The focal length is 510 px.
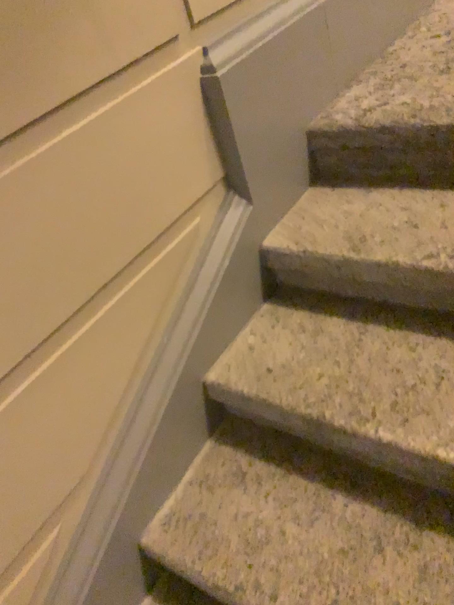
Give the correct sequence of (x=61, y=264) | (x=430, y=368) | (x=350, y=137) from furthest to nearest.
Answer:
(x=350, y=137)
(x=430, y=368)
(x=61, y=264)

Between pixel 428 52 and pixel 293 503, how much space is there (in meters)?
1.38

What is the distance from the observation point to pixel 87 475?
1.02 meters

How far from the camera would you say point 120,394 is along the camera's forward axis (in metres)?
1.06

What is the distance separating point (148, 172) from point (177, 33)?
0.95ft

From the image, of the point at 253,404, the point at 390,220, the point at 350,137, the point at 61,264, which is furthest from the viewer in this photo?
the point at 350,137

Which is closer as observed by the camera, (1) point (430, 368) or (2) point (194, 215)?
(1) point (430, 368)

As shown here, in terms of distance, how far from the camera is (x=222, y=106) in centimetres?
110

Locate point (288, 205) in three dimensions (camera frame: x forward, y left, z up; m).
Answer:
(1.38, -0.17, 0.25)

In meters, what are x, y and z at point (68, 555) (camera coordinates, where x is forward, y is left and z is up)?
(1.01, 0.31, -0.51)

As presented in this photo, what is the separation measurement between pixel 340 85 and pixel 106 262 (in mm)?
962

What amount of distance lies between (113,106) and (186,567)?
906mm

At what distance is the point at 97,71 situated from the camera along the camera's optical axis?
0.88m

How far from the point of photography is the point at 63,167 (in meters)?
0.85

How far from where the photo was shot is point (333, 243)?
46.9 inches

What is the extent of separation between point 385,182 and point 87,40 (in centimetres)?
83

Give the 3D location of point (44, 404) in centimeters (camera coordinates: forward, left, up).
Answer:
(90, 32, -19)

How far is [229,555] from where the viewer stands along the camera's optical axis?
1.00 metres

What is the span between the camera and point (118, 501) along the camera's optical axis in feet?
3.44

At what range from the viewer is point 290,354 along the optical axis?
116cm

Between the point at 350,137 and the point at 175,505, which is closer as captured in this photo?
the point at 175,505

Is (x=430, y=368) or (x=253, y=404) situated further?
(x=253, y=404)

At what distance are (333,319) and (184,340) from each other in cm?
36
